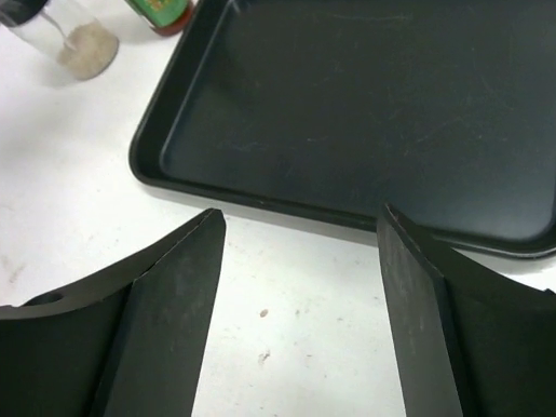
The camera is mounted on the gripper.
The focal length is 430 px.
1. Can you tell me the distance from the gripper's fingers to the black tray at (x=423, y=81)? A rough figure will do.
Around 0.21 m
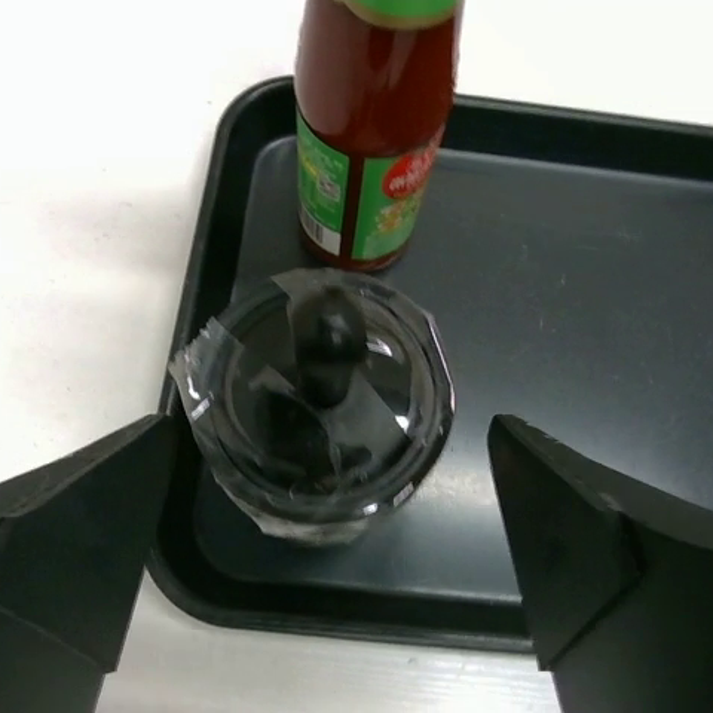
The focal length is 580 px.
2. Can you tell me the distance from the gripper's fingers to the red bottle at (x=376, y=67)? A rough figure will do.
Around 0.10 m
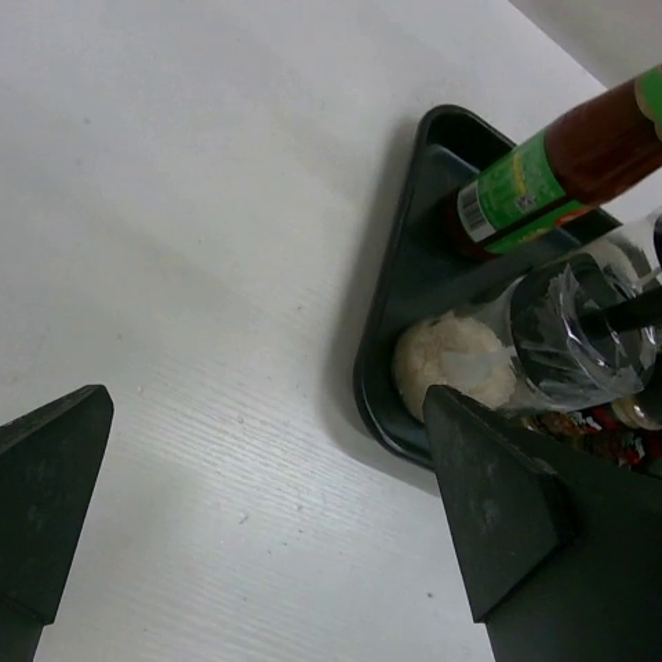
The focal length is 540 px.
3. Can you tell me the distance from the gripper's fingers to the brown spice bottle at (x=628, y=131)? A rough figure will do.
Around 0.23 m
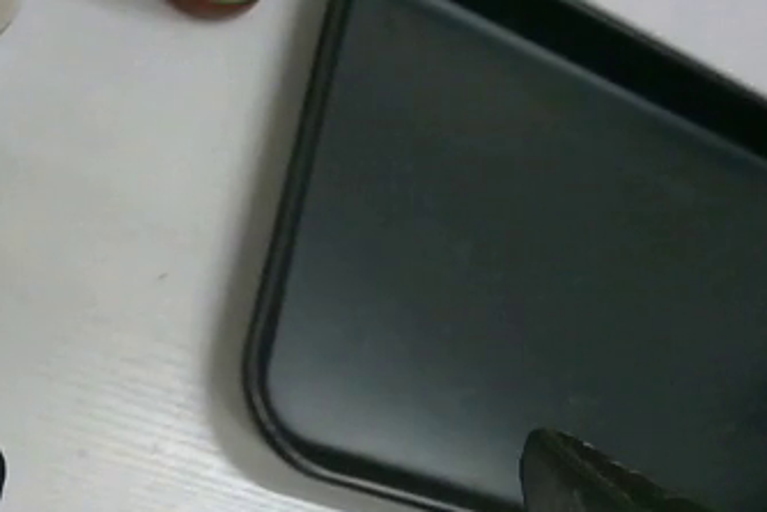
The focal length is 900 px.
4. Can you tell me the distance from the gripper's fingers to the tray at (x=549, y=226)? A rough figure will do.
Around 0.28 m
